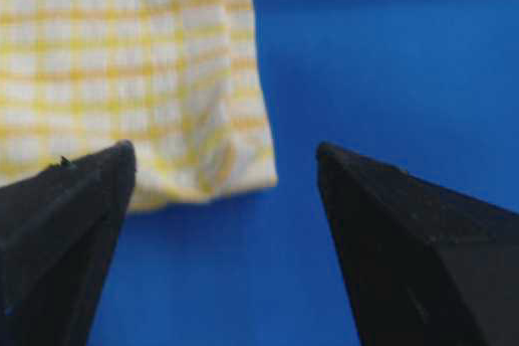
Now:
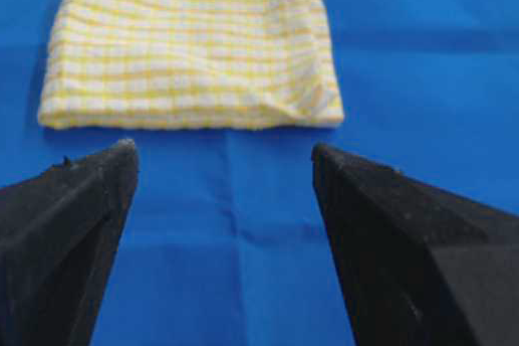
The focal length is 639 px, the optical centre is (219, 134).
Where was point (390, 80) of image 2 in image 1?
[352, 86]
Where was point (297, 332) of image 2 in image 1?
out of view
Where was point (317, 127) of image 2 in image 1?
[232, 201]
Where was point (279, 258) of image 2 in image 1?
out of view
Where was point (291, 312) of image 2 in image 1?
out of view
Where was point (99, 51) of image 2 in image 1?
out of view
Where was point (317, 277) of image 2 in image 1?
out of view
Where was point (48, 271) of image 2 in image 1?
on the gripper
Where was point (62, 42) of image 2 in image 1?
out of view
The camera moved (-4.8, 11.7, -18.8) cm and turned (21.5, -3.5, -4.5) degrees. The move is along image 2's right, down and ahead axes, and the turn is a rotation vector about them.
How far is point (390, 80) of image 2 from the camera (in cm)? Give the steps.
Match in image 1: (352, 86)
Lens distortion: small
Corrected for the turn = (352, 86) rotated by (-21.5, 3.5, 4.5) degrees = (395, 346)
Disparity in y = 346 − 80 = 266 px
Pixels from centre = 346 − 134 = 212 px
Depth = (focal length × move down − pixels from centre × move ahead) ÷ disparity = (639 × 11.7 − 212 × (-18.8)) ÷ 266 = (7476.3 − (-3985.6)) ÷ 266 = 11461.9 ÷ 266 = 43.1 cm
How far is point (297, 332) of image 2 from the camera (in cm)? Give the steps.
Match in image 1: out of view, so can't triangulate
Depth ≈ 32.0 cm
